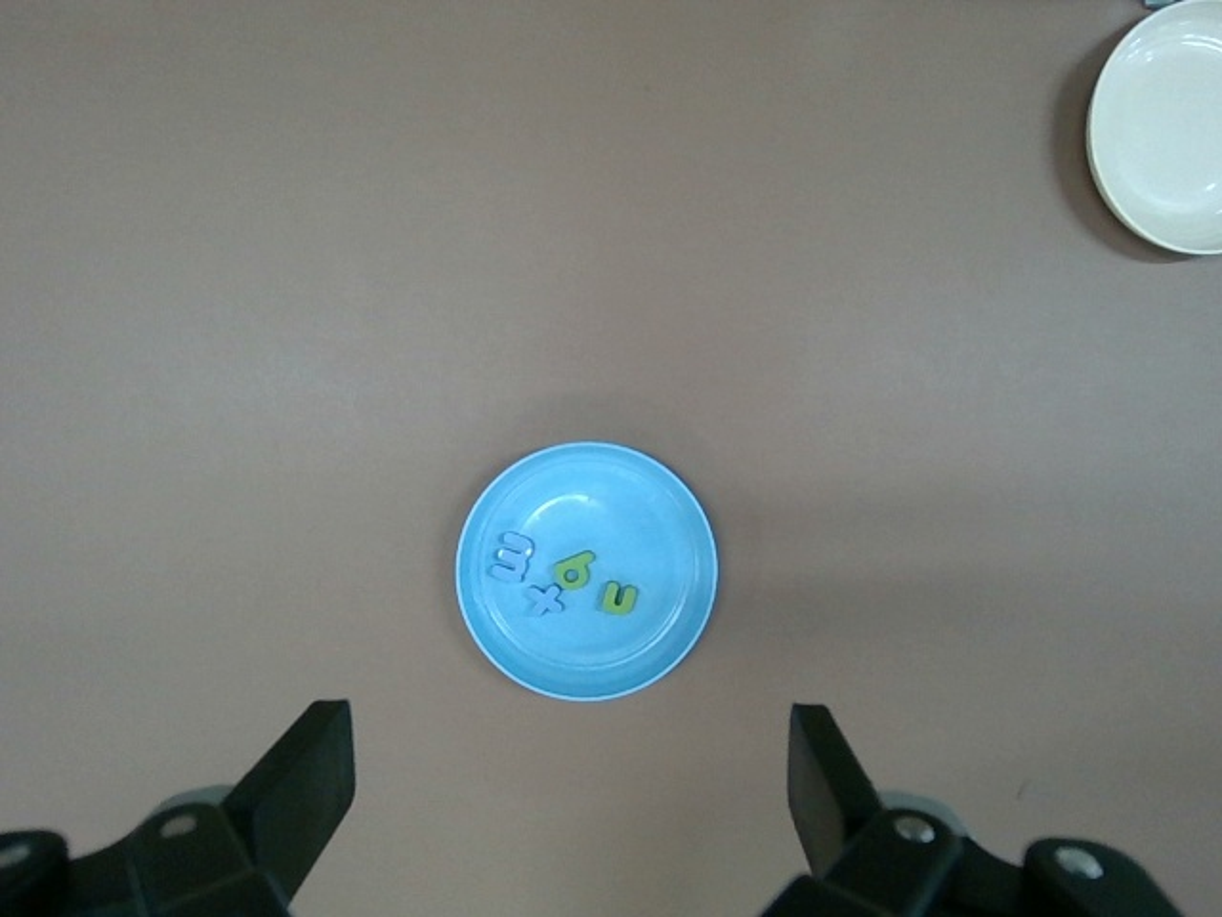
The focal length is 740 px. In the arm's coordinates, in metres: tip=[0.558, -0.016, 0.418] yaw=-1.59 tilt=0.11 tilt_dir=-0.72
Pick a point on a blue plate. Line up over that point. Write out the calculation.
Blue plate: at (587, 553)
Going straight down, the gripper lands at: (568, 543)
Gap right in the image: about 0.014 m
Gap up in the image: about -0.008 m
Image right, in the arm's axes = (cos(yaw), sin(yaw)) = (cos(-1.59), sin(-1.59)) = (-0.019, -1.000)
Image up, in the arm's axes = (-sin(yaw), cos(yaw)) = (1.000, -0.019)
Move = gap right * image right + gap up * image up = 0.014 * (-0.019, -1.000) + (-0.008) * (1.000, -0.019) = (-0.008, -0.014) m
Target = tip + move = (0.558, -0.016) + (-0.008, -0.014) = (0.550, -0.030) m
Distance to move = sqrt((-0.008)^2 + (-0.014)^2) = 0.016 m
Lined up already (within 0.02 m)? 0.016 < 0.02, so yes
